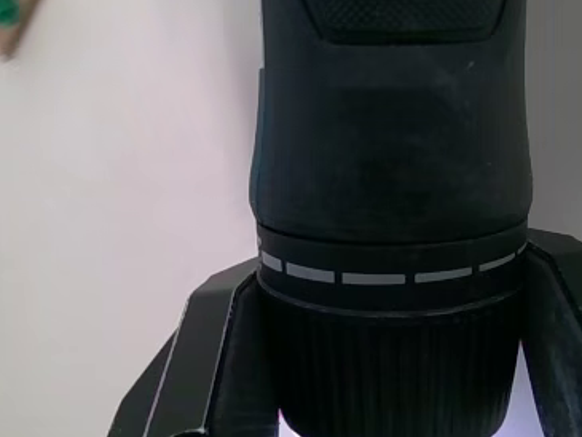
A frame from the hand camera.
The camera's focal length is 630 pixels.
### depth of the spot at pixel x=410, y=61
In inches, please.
2.7 in

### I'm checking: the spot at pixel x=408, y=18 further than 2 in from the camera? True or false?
true

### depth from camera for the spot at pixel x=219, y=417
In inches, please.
2.5 in

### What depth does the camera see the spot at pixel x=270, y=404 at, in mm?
88 mm

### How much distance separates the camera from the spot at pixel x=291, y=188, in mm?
76 mm

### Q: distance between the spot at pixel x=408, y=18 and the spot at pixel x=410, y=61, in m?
0.005 m

